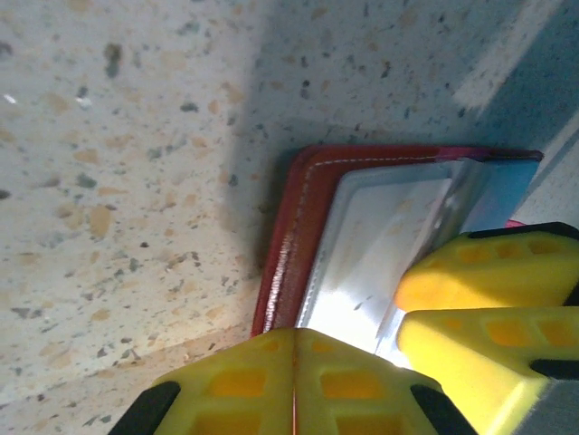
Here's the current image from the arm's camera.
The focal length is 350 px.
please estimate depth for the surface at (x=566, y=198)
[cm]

29.6 centimetres.

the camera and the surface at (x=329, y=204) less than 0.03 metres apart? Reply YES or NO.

NO.

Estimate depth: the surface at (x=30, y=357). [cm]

6.0 centimetres.

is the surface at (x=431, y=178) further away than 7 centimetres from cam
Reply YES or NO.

YES.

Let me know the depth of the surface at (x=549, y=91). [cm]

15.3 centimetres.

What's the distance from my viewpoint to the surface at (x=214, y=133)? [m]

0.062 metres.

